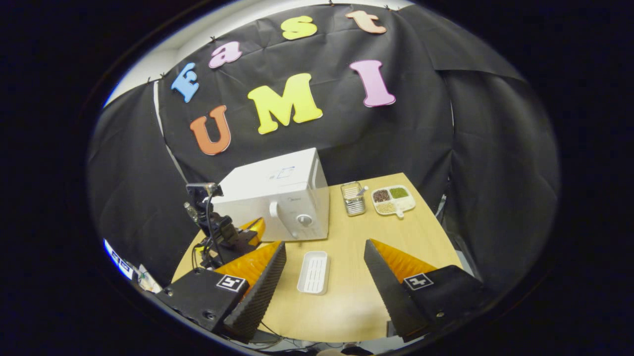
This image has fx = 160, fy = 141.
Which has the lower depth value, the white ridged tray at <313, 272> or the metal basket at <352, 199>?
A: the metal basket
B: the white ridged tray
B

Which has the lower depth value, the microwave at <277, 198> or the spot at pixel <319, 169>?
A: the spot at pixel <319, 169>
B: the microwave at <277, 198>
B

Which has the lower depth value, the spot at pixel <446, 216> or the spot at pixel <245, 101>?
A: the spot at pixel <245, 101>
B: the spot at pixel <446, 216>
A

